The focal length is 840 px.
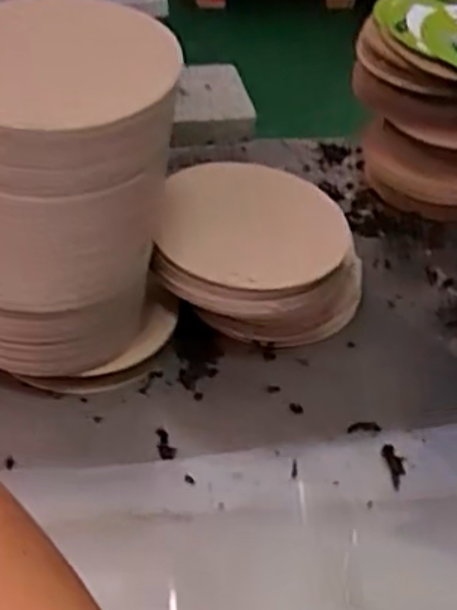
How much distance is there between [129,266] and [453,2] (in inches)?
17.54

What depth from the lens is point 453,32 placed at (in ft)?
2.58

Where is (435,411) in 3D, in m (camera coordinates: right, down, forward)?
(0.162, 0.084, 0.661)

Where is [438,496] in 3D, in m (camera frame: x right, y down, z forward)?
(0.147, 0.134, 0.583)

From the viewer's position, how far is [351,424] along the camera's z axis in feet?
2.12

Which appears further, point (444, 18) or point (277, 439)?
point (444, 18)

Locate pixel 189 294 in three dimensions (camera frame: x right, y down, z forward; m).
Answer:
(-0.029, -0.007, 0.631)

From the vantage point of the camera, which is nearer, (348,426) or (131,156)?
(131,156)

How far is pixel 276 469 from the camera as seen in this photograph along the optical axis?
589mm

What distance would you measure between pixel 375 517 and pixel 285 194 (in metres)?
0.28

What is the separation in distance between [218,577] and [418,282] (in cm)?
37.0

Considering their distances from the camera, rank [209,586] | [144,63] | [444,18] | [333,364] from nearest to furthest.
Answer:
[209,586], [144,63], [333,364], [444,18]

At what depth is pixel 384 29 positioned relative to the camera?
0.80 meters

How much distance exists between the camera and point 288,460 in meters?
0.59

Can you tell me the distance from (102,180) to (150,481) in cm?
20.7

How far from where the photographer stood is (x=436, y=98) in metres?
0.79

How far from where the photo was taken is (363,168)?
893mm

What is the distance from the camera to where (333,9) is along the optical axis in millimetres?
2533

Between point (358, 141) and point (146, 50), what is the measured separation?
1.195ft

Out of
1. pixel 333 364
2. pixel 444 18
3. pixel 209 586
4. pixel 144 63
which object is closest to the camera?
pixel 209 586

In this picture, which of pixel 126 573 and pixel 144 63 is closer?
pixel 126 573

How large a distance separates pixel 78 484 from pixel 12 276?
0.15 meters

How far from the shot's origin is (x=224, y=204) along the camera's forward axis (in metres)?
0.69
